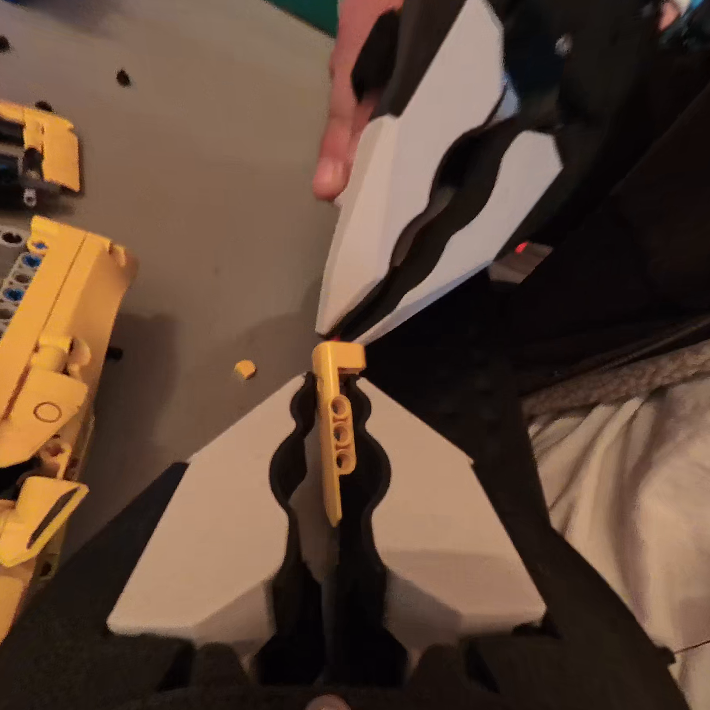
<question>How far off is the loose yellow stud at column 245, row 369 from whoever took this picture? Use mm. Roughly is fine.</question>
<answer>The camera is 208 millimetres from the loose yellow stud at column 245, row 369.</answer>
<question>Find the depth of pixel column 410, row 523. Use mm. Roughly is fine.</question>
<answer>Somewhere near 77 millimetres.</answer>
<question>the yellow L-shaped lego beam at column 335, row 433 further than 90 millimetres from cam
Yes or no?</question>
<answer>Yes.</answer>
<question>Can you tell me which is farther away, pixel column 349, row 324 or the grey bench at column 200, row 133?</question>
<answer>That's the grey bench at column 200, row 133.</answer>
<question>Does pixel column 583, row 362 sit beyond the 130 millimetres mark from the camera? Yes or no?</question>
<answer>Yes.</answer>
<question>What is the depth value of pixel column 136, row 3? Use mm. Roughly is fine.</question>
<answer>I'd estimate 412 millimetres.</answer>
